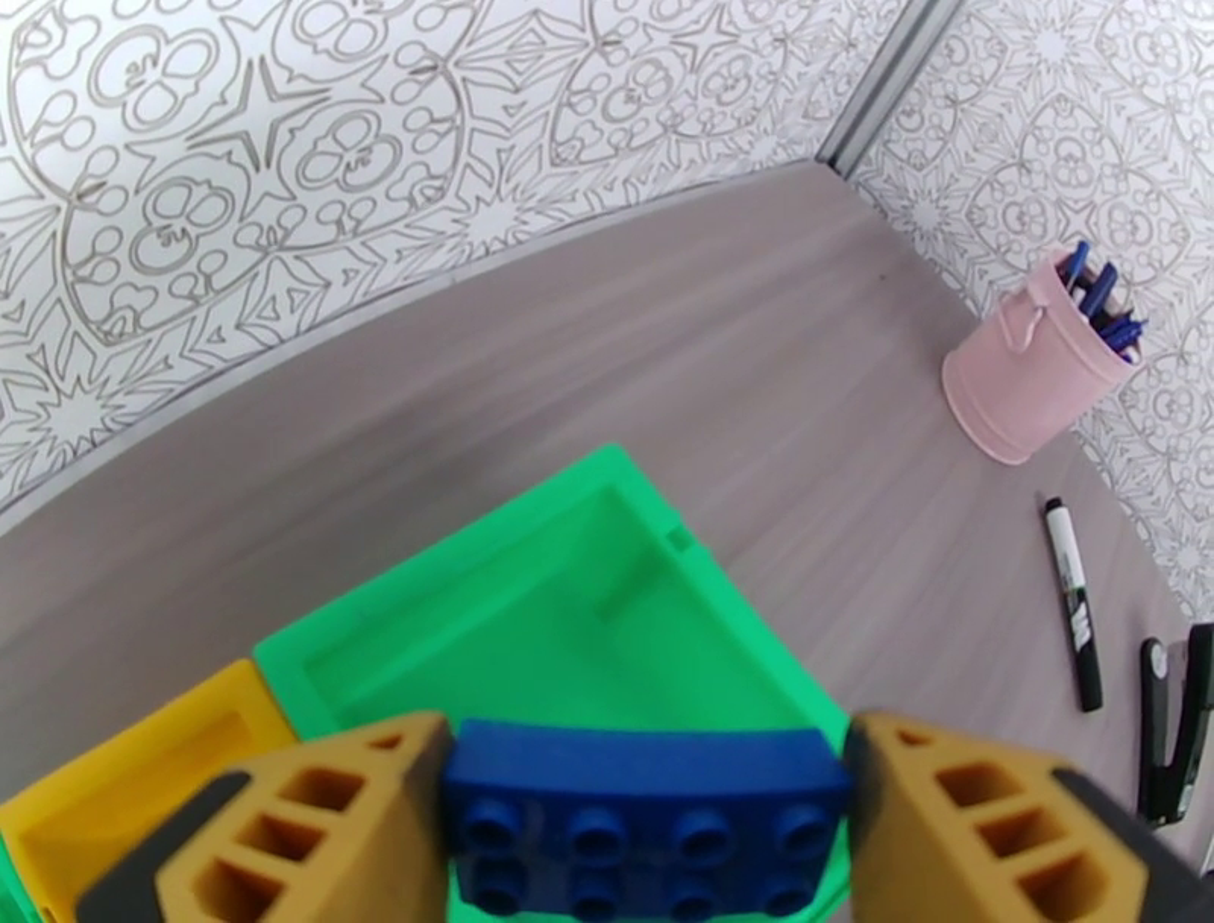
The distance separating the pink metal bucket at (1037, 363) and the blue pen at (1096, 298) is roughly 7.7 centimeters.
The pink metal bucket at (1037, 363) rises 10.7 centimeters from the table.
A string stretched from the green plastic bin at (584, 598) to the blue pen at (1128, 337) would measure 35.2 centimeters.
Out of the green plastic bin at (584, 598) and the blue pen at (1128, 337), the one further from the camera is the blue pen.
